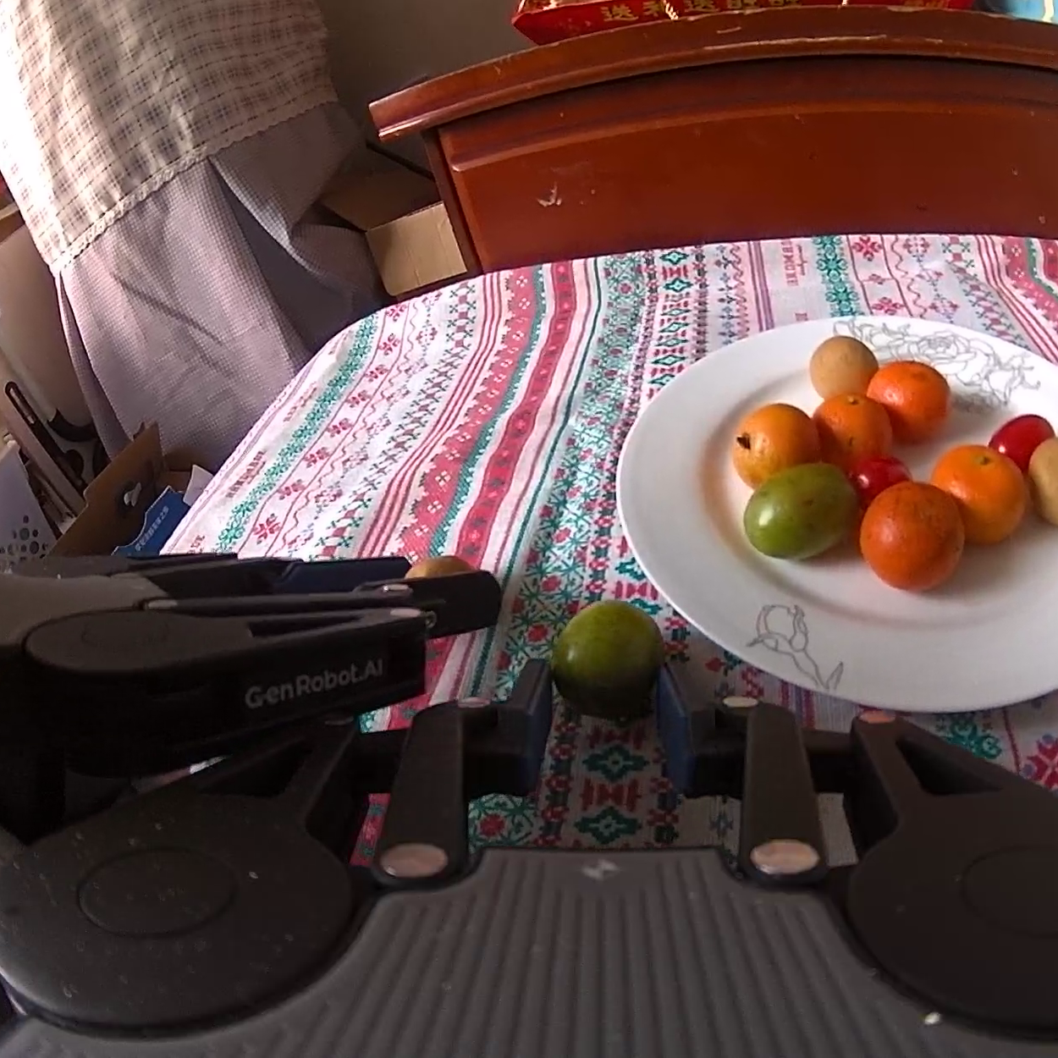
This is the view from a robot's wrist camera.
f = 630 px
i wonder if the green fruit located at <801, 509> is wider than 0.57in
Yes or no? yes
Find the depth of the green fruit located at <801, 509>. Roughly 7.1in.
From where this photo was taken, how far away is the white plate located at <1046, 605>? The depth is 6.0in.
